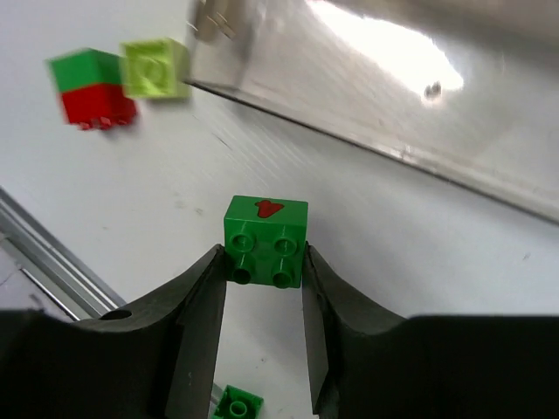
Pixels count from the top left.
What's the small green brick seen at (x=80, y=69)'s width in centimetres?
1.9

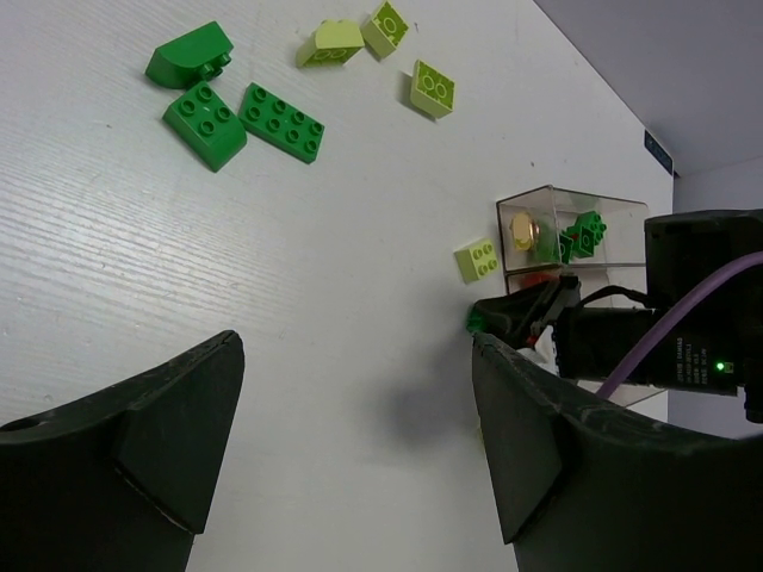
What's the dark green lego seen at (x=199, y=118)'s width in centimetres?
4.8

